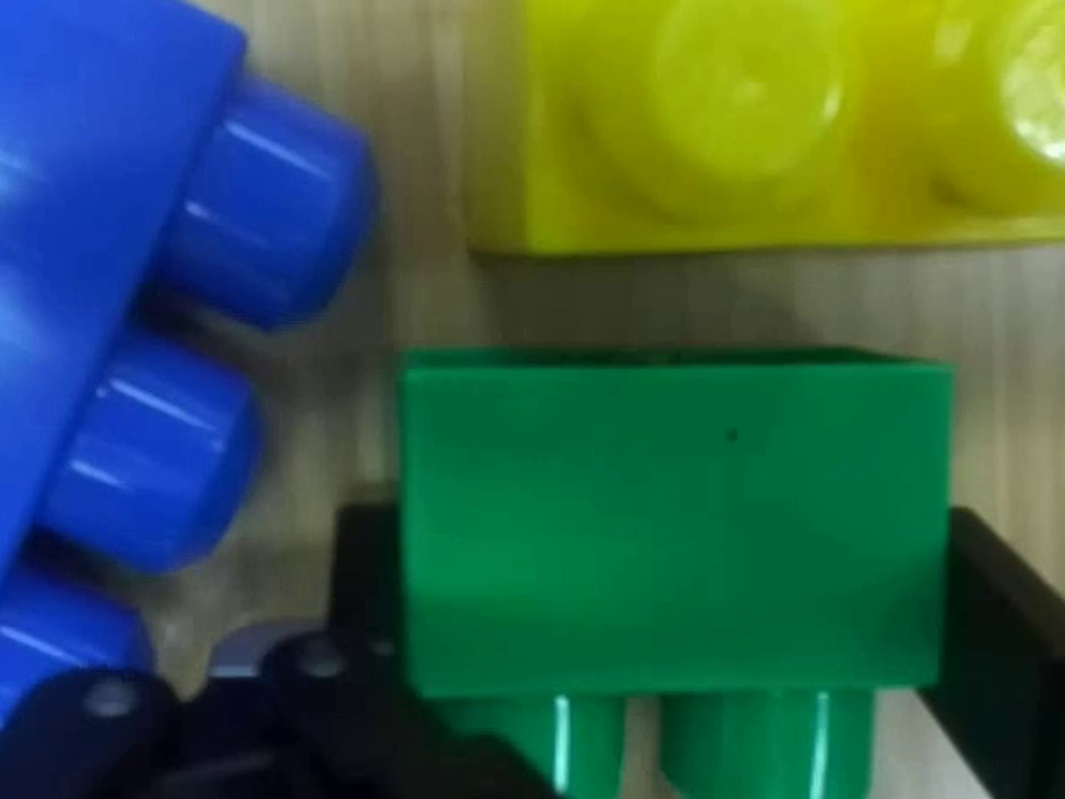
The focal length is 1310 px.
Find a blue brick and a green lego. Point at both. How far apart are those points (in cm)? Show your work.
Blue brick: at (43, 158), depth: about 13.7 cm
Green lego: at (673, 507), depth: about 14.1 cm
Difference in the image plane: about 7.6 cm
Depth difference = 14.1 - 13.7 = 0.4 cm
Total distance = sqrt(difference in the image plane^2 + depth difference^2) = sqrt(7.6^2 + 0.4^2) = 7.6 cm
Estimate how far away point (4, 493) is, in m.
0.14
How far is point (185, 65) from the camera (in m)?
0.14
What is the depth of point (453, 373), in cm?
14.0
